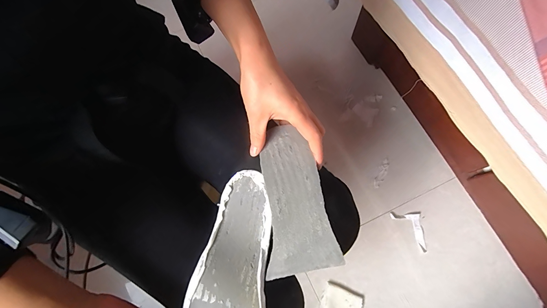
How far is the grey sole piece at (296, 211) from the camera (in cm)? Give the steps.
Edges: (274, 127), (304, 272)
Physical span ≈ 16.9 cm
Span in pixels = √((304 − 274)² + (272 − 127)²) = 148 px
Focal length ≈ 280 px
Distance from the camera = focal length × physical span ÷ span in pixels = 280 × 16.9 ÷ 148 = 32.0 cm
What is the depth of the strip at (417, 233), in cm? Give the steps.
Edges: (389, 212), (426, 251)
Physical span ≈ 14.3 cm
Span in pixels = √((426 − 389)² + (251 − 212)²) = 54 px
Distance from the camera = focal length × physical span ÷ span in pixels = 280 × 14.3 ÷ 54 = 74.1 cm
